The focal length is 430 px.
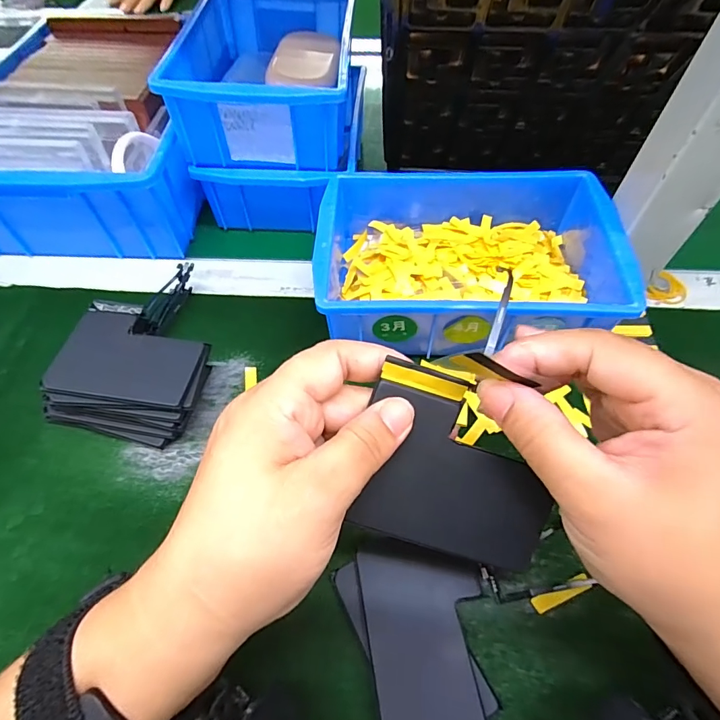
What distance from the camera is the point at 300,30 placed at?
406 millimetres

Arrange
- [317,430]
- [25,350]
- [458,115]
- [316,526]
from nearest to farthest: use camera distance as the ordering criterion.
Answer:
[316,526]
[317,430]
[25,350]
[458,115]

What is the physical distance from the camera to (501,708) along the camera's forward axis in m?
0.199

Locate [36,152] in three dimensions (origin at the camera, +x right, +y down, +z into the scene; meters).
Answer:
(-0.252, -0.162, 0.334)

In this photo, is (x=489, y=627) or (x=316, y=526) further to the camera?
(x=489, y=627)

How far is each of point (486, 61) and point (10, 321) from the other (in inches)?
15.56

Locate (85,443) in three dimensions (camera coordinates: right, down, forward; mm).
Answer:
(-175, 53, 274)

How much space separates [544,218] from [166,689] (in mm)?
367

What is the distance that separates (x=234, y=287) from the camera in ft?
1.139

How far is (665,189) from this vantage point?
25.0 cm

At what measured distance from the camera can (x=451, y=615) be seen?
8.39 inches

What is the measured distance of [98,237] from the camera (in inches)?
13.72

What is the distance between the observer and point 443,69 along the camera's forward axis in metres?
0.301

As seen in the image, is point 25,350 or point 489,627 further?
point 25,350

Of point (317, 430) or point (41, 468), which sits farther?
point (41, 468)

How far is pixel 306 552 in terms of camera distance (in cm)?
13.4

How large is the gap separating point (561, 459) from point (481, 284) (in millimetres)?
184

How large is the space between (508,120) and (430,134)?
65 millimetres

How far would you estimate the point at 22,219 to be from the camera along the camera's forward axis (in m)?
0.337

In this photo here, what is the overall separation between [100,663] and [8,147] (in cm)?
37.2

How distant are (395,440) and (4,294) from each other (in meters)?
0.358

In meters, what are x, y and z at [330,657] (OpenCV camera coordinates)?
(-0.014, 0.146, 0.211)

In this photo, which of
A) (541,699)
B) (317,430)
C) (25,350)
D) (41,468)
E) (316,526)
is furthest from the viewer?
(25,350)
